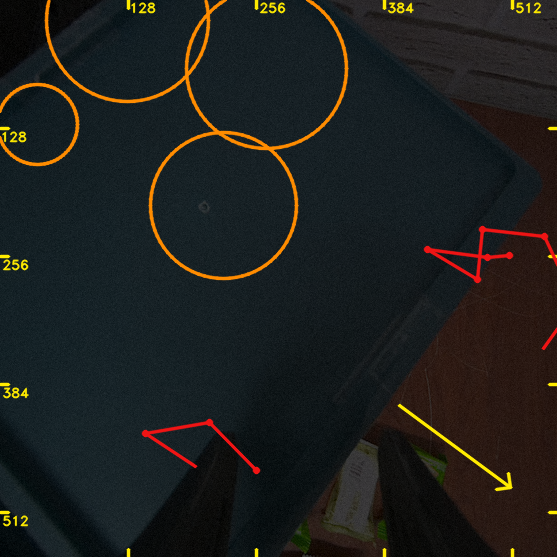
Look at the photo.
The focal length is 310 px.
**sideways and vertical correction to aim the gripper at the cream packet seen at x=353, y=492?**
35 mm to the right / 200 mm down

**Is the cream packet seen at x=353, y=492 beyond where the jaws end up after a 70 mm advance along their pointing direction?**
Yes

